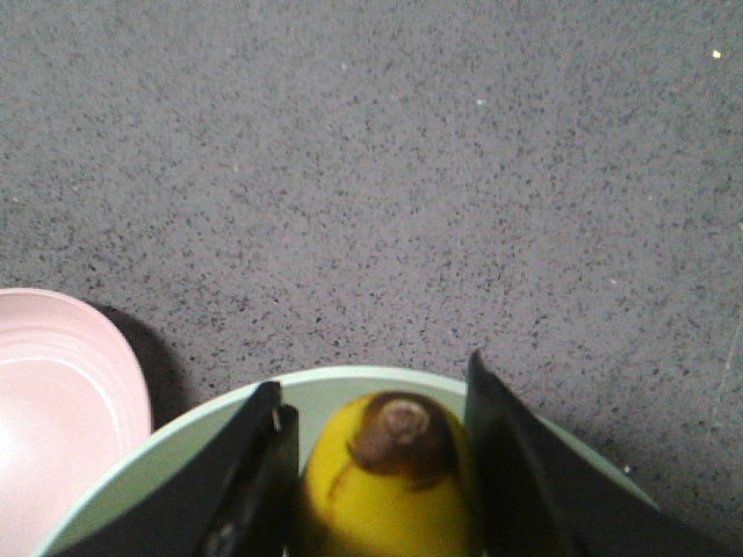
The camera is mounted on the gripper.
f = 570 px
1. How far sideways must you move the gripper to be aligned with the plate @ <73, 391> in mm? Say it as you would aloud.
left one hundred forty-nine millimetres
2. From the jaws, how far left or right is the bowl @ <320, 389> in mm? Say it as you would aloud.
left seventeen millimetres
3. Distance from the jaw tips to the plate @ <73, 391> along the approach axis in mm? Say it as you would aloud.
one hundred forty-five millimetres
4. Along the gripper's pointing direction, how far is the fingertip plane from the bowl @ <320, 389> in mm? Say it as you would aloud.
forty-six millimetres
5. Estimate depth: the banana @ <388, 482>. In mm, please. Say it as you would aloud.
eighty-six millimetres
